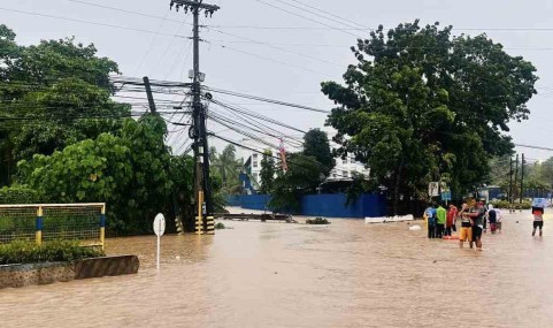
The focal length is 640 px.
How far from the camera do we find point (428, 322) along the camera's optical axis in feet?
29.6

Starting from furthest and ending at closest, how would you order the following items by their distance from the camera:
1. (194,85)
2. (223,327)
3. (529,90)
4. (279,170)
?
(279,170), (529,90), (194,85), (223,327)

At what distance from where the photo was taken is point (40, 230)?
47.3 feet

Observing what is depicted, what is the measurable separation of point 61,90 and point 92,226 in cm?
2205

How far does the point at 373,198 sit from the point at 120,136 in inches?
983

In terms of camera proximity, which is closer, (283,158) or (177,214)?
(177,214)

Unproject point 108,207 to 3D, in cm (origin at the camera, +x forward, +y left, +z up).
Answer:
(2875, 738, -191)

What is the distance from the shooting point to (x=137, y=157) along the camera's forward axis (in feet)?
95.2

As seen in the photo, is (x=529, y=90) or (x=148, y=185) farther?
(x=529, y=90)

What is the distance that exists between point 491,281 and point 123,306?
7416 mm

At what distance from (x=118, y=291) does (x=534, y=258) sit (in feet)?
38.5

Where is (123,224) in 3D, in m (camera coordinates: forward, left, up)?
(29.68, 6.94, -2.75)

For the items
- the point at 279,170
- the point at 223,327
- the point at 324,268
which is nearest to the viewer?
the point at 223,327

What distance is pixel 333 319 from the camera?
919 centimetres

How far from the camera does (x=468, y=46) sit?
4559cm

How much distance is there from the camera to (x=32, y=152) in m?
35.9

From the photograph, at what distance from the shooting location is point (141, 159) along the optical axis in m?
29.1

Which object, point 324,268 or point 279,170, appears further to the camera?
point 279,170

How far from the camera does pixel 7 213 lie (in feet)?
46.7

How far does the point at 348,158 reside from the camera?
51.7 meters

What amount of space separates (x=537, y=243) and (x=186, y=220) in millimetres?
16216

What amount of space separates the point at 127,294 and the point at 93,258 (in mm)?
2537

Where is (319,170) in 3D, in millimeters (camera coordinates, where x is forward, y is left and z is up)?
(57443, -3822, -604)
